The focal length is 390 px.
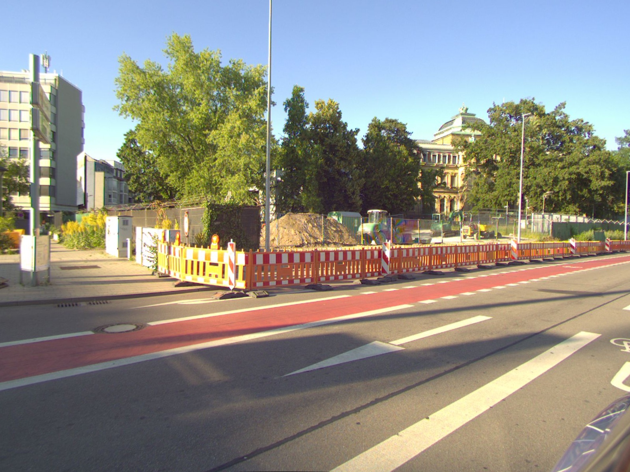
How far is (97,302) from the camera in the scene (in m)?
8.55

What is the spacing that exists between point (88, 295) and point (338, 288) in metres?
6.22

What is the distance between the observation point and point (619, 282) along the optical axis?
41.7ft

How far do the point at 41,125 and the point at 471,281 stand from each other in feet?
41.8

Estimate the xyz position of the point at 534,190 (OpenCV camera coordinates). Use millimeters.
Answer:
(32249, -6468, 60517)

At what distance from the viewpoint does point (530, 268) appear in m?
17.4

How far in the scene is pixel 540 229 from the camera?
45730 mm

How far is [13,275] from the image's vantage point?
1072cm

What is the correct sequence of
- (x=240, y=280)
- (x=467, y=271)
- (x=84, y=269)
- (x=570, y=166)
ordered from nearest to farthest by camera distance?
1. (x=240, y=280)
2. (x=84, y=269)
3. (x=467, y=271)
4. (x=570, y=166)

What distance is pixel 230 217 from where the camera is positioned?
625 inches

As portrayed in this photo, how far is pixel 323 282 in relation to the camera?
12067 millimetres

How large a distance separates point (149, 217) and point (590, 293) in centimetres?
1870

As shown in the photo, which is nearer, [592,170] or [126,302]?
[126,302]

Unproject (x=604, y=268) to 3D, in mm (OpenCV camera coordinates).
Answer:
(12200, 1330, 17559)

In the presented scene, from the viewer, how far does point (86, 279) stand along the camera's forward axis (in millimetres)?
10569

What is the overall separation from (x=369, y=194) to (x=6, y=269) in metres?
44.1

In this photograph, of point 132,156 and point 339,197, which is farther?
point 339,197

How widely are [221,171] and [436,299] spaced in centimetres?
3303

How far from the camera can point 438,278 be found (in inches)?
537

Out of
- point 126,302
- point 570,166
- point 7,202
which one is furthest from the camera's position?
point 570,166

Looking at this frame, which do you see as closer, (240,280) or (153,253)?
(240,280)

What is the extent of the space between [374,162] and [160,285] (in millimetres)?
46077

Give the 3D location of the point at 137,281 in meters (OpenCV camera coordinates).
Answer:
(-5.01, 1.22, 10.66)
